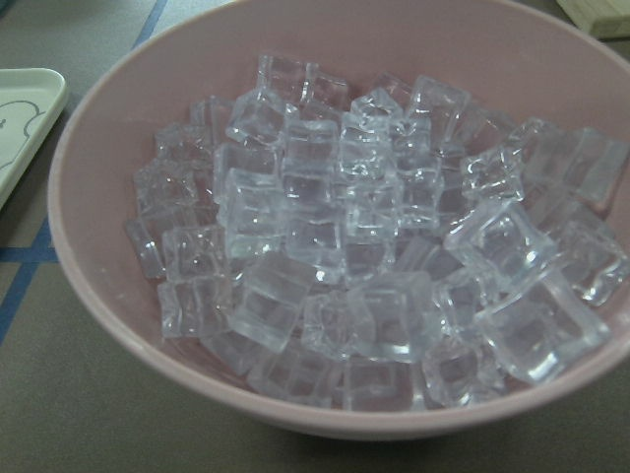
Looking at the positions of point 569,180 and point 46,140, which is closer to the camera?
point 569,180

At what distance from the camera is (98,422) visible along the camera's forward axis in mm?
190

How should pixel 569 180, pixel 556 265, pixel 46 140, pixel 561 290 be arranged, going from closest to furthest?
pixel 561 290, pixel 556 265, pixel 569 180, pixel 46 140

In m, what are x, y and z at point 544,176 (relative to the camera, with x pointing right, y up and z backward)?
(0.090, 0.024, -0.179)

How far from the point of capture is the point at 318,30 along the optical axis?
0.220 metres

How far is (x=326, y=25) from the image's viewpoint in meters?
0.220

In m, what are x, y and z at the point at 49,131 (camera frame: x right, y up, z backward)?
(-0.180, 0.073, -0.310)

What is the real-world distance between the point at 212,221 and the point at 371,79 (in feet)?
0.367

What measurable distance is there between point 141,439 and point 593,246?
18.1 centimetres

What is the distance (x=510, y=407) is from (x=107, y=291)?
0.106 metres

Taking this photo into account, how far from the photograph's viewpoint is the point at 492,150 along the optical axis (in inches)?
7.59

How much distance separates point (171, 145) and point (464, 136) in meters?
0.130

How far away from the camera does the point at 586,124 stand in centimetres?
17.8

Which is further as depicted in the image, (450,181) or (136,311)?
(450,181)

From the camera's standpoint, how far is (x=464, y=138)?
0.689ft

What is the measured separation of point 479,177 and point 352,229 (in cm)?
6.1

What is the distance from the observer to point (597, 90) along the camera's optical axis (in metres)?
0.172

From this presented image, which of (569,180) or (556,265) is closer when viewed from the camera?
(556,265)

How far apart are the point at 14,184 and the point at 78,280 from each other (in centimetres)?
20.0

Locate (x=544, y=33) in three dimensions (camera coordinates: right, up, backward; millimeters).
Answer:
(93, 84, -186)

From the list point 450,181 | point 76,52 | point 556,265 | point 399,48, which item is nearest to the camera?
point 556,265

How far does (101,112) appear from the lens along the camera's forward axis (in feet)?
0.570

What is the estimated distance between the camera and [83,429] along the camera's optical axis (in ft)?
0.618
